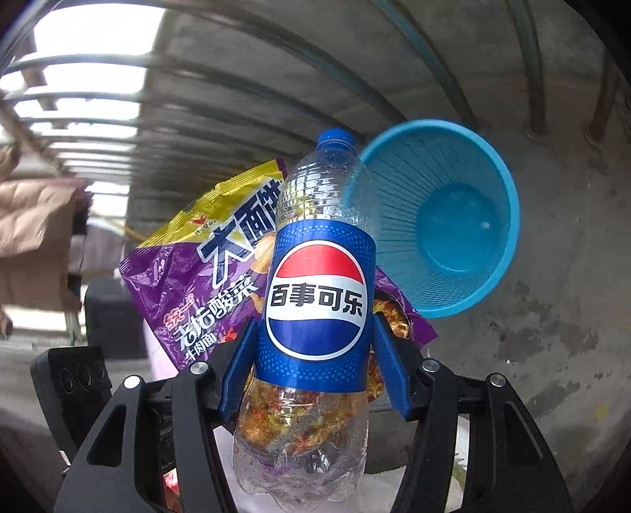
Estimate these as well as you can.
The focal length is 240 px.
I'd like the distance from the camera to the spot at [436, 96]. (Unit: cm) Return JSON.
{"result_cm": 40.0}
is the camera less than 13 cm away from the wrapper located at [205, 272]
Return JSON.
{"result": false}
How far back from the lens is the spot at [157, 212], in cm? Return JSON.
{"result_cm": 140.7}
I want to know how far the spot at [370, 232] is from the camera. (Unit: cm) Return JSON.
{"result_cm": 13.0}
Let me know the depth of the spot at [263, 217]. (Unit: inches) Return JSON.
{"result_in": 7.4}
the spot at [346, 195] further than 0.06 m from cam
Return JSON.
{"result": true}
